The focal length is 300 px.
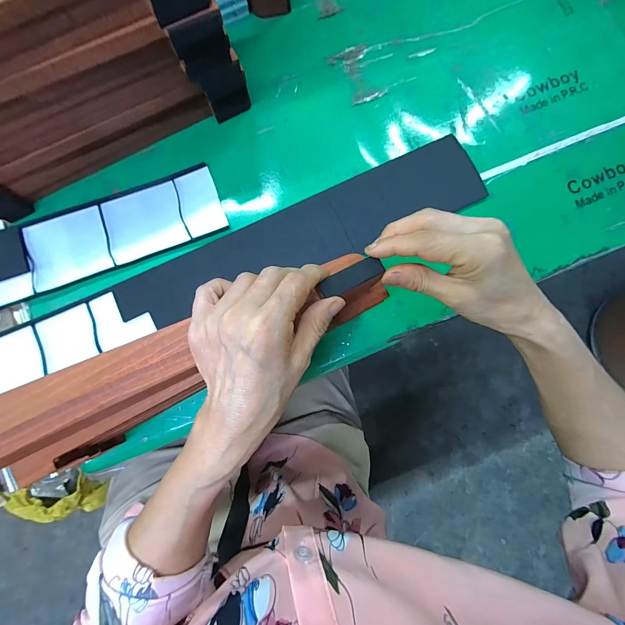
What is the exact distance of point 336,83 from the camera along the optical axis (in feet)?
1.381

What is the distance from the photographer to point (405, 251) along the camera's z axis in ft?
0.661

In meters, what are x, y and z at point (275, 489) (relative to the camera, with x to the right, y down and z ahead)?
(-0.046, 0.216, 0.371)

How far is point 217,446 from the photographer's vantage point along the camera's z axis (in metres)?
0.182

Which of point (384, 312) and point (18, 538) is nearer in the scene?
point (384, 312)

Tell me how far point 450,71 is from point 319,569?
586 millimetres

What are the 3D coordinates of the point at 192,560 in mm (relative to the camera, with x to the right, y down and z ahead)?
(-83, 172, 211)

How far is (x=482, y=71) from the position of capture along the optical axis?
17.01 inches

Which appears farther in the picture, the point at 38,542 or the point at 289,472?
the point at 38,542

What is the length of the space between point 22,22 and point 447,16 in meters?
0.514

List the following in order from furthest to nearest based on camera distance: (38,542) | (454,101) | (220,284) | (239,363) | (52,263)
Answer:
(38,542) > (454,101) > (52,263) > (220,284) > (239,363)

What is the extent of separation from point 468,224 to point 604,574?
9.38 inches

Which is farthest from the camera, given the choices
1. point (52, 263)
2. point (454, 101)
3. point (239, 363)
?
point (454, 101)

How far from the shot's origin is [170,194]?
39.3 cm

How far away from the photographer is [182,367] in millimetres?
209

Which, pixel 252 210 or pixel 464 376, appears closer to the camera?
pixel 252 210

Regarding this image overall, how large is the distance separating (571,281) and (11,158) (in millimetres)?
1460

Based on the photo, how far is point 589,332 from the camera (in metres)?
1.064

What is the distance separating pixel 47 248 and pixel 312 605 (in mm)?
460

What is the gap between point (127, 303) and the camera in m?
0.367

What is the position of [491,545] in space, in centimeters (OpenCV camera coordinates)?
(55.9, 72.4, 94.6)

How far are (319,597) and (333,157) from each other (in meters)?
0.438

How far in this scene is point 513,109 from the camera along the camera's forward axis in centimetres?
42.1
